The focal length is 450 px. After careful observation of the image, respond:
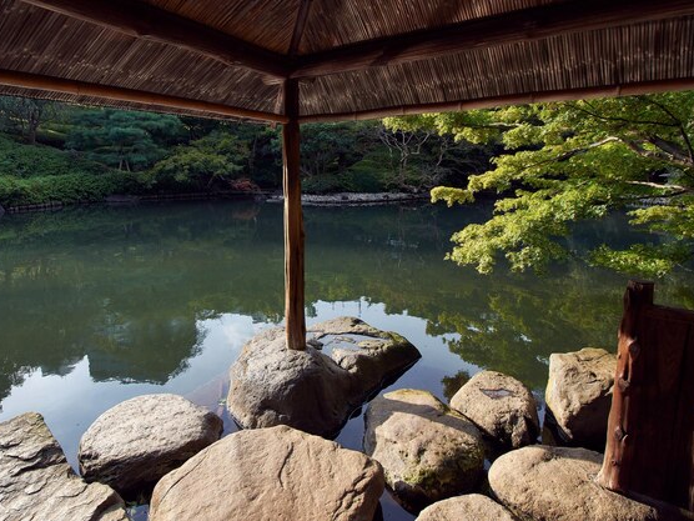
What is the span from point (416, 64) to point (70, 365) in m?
4.99

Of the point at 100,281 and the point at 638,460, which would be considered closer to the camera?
the point at 638,460

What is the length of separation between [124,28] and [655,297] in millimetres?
7871

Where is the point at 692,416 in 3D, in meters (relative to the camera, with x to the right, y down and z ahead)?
(1.69, 0.76, 2.17)

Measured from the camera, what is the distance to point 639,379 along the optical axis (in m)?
2.24

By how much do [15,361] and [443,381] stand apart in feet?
16.0

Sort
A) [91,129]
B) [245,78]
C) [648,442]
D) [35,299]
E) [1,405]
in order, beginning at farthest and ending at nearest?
[91,129] > [35,299] > [1,405] > [245,78] > [648,442]

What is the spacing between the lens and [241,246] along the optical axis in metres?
11.5

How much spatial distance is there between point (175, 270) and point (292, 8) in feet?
25.4

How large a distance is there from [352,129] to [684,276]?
1409 cm

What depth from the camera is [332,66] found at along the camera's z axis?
2983 millimetres

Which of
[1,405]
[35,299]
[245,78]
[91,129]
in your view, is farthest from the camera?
[91,129]

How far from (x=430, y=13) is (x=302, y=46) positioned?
1.05 metres

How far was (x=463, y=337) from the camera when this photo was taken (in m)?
5.95

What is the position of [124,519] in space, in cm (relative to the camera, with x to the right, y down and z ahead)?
(-118, 136, 238)

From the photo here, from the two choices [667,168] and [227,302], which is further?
[227,302]

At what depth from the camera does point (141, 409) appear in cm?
343

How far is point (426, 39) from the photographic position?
8.21ft

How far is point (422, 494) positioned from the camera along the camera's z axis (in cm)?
283

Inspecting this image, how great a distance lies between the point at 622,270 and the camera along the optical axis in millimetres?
4388

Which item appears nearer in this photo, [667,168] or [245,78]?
[245,78]

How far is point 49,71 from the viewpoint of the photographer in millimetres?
2465

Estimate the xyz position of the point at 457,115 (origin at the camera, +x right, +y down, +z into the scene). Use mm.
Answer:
(1155, -1512, 4657)
